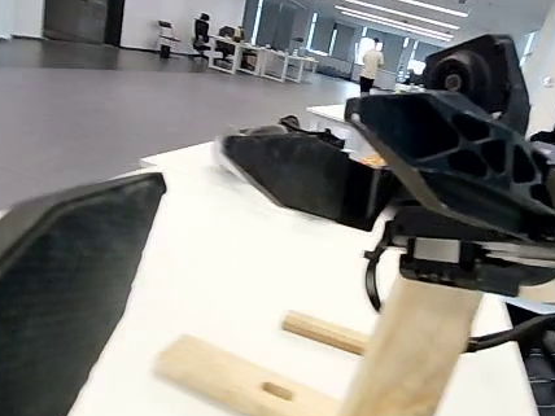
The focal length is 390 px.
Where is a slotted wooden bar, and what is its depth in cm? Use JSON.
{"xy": [237, 388], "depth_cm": 32.0}
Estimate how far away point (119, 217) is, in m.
0.066
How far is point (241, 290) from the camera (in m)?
0.453
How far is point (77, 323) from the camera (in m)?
0.071
